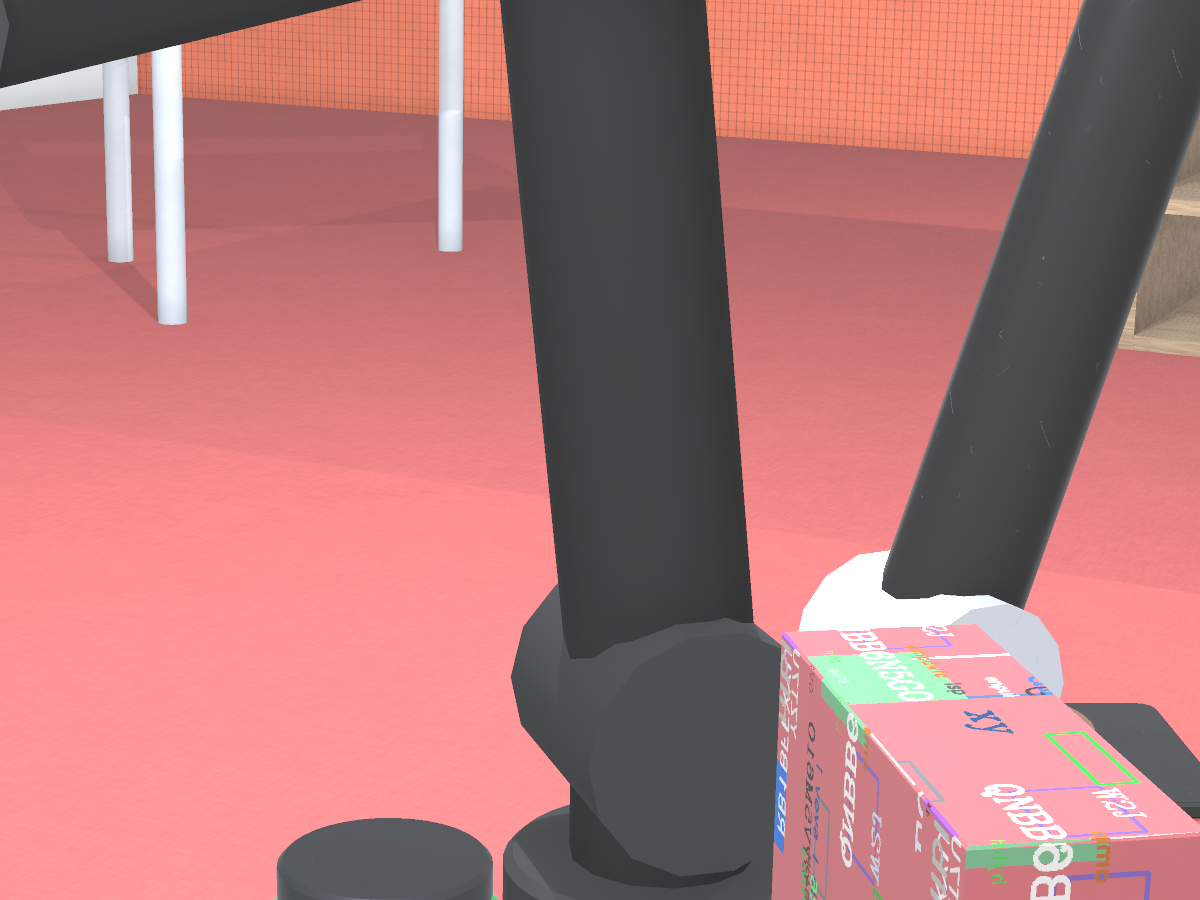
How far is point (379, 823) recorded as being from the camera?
0.86m

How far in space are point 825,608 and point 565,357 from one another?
16.7 centimetres

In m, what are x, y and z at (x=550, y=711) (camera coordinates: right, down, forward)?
(-0.020, 0.108, 0.993)

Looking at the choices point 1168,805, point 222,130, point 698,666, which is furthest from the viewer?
point 222,130

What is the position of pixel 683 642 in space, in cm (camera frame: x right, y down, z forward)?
(3.3, 7.5, 94.4)

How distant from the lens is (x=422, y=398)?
2.04 meters

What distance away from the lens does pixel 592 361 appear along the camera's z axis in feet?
3.06

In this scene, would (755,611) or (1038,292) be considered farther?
(755,611)

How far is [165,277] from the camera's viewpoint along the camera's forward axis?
2.32 metres

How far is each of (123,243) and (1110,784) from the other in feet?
7.25

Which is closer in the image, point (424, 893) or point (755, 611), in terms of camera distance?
point (424, 893)

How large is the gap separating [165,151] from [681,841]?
147.0 cm

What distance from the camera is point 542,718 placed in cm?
100.4

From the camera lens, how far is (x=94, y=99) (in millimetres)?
4448

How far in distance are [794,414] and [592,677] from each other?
106.0cm

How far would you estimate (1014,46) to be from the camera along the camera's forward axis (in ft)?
12.45

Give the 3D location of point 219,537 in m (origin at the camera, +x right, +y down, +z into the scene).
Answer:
(-0.254, 0.058, 1.609)

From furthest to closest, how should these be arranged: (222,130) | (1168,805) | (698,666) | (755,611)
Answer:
(222,130) → (755,611) → (698,666) → (1168,805)

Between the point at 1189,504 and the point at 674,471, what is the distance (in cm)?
89.2

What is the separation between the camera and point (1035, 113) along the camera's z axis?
3.80m

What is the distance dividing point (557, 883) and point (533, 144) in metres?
0.30

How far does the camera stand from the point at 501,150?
3789 millimetres
